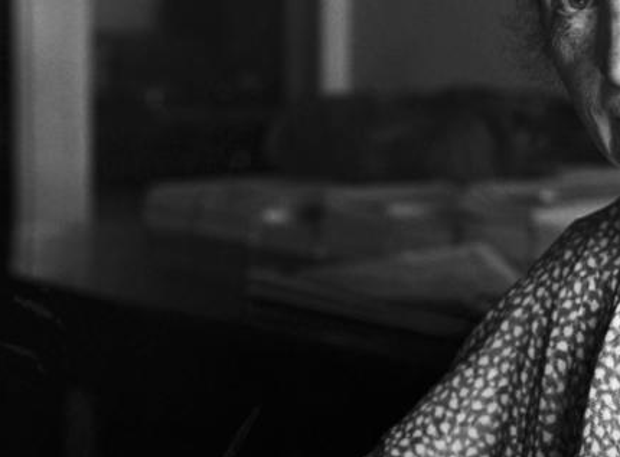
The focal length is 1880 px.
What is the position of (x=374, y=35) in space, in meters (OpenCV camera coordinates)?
(0.10, -0.31, 2.97)

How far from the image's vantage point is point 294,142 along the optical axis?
309cm

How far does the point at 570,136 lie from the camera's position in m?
2.47

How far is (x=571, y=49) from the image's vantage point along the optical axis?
1.37 meters

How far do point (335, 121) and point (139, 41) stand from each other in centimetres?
55

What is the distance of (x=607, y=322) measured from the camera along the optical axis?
1504mm

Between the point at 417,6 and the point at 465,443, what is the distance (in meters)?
1.35

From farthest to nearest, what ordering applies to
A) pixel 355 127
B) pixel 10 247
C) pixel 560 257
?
pixel 10 247
pixel 355 127
pixel 560 257

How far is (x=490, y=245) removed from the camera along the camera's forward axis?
2402 millimetres

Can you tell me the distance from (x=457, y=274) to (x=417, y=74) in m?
0.62

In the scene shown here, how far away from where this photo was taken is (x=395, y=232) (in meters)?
2.58

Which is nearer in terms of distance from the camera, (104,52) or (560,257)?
(560,257)

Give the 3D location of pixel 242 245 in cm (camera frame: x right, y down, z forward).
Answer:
(-10, 3, 294)

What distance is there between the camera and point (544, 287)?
1580 mm

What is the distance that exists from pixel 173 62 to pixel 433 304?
49.5 inches

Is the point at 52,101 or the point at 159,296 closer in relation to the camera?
the point at 159,296

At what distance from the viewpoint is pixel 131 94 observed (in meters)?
3.40

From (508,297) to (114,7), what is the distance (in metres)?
1.93

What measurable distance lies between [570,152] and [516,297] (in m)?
0.91

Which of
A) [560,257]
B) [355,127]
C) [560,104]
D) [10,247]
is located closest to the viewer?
[560,257]

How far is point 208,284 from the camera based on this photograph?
2703mm

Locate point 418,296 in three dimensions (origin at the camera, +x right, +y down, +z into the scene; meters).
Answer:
(0.13, 0.08, 2.26)
